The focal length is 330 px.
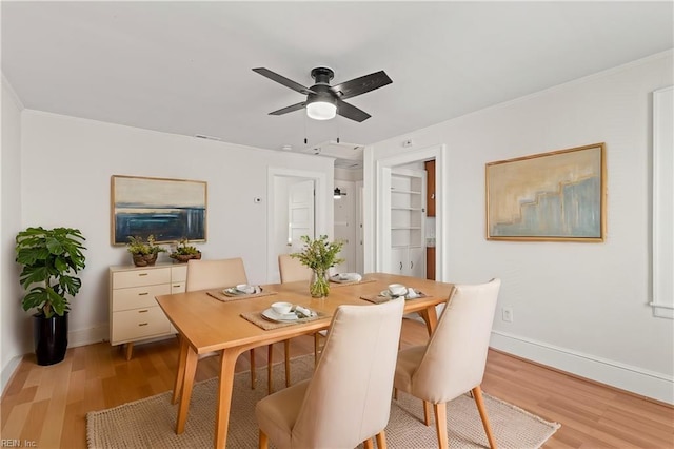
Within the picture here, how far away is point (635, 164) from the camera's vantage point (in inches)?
92.5

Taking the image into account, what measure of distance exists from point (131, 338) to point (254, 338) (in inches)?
96.7

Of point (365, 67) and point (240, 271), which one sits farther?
point (240, 271)

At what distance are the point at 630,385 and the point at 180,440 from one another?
2998mm

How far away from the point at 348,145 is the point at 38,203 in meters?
3.47

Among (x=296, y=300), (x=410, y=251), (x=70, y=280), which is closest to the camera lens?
(x=296, y=300)

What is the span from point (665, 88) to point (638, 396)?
6.88 feet

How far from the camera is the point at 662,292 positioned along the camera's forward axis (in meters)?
2.23

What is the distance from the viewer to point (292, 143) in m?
4.40

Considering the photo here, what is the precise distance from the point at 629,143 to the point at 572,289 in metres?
1.15

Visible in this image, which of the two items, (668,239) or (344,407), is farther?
(668,239)

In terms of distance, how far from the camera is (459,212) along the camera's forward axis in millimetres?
3504

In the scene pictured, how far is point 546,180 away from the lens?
281 cm

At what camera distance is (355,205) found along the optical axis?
6352 mm

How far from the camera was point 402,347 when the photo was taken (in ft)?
10.5

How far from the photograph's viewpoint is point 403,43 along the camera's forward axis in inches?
79.9

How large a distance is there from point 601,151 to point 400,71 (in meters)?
1.62

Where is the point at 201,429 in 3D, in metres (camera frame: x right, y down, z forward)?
(-0.80, 1.21, 1.97)

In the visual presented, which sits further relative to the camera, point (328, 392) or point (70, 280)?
point (70, 280)

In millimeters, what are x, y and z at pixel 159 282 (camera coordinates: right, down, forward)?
(-1796, 591, 3377)

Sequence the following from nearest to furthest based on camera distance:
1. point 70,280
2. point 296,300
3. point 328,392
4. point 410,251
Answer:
point 328,392
point 296,300
point 70,280
point 410,251

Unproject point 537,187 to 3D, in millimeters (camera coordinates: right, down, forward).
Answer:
(1721, -321, 2863)

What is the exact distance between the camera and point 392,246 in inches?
201
